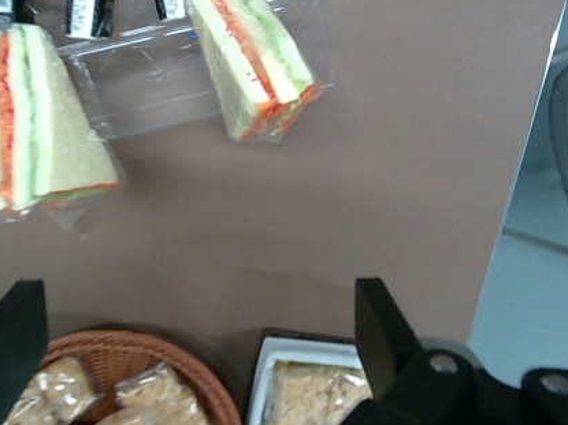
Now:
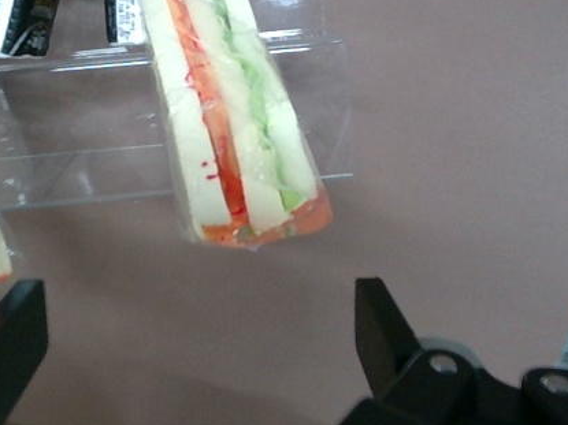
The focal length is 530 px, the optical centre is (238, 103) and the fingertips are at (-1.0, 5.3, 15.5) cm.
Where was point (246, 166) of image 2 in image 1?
[271, 72]
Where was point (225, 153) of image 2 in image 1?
[258, 67]
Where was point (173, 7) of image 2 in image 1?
out of view
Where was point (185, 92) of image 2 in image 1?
[228, 38]
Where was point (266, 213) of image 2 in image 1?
[287, 95]
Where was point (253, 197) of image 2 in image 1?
[278, 88]
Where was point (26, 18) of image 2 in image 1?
[102, 11]
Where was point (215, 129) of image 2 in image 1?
[250, 55]
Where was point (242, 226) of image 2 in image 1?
[275, 103]
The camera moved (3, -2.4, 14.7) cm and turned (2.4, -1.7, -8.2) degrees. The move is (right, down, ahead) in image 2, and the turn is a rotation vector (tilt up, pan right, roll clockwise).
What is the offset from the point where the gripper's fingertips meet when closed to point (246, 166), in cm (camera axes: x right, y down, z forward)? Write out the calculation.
In image 1: (271, 72)
Lens distortion: small
With the camera's turn undone = (271, 72) rotated by (-2.4, 1.7, 8.2) degrees = (289, 100)
Parallax in y = 100 − 166 = -66 px
Pixels from centre = 100 − 103 = -3 px
Depth = (focal length × move down − pixels from centre × move ahead) / parallax = (530 × (-2.4) − (-3) × 14.7) / (-66) = (-1272 − (-44.1)) / (-66) = -1227.9 / (-66) = 18.6 cm
Right of the camera = (x − centre x) × depth / focal length = (246 − 238) × 18.6 / 530 = 0.3 cm
Down from the camera = (y − centre y) × depth / focal length = (166 − 103) × 18.6 / 530 = 2.2 cm
Offset = (right, down, depth) − fingertips = (0.3, 2.2, 18.6) − (-1.0, 5.3, 15.5) = (1.3, -3.1, 3.1) cm
Between the fingers? no
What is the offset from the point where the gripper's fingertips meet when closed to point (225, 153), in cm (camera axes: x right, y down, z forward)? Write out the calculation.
In image 1: (258, 67)
Lens distortion: small
With the camera's turn undone = (258, 67) rotated by (-2.4, 1.7, 8.2) degrees = (277, 93)
Parallax in y = 93 − 153 = -60 px
Pixels from centre = 93 − 103 = -10 px
Depth = (focal length × move down − pixels from centre × move ahead) / parallax = (530 × (-2.4) − (-10) × 14.7) / (-60) = (-1272 − (-147)) / (-60) = -1125 / (-60) = 18.8 cm
Right of the camera = (x − centre x) × depth / focal length = (225 − 238) × 18.8 / 530 = -0.5 cm
Down from the camera = (y − centre y) × depth / focal length = (153 − 103) × 18.8 / 530 = 1.8 cm
Offset = (right, down, depth) − fingertips = (-0.5, 1.8, 18.8) − (-1.0, 5.3, 15.5) = (0.5, -3.5, 3.3) cm
Between the fingers? no
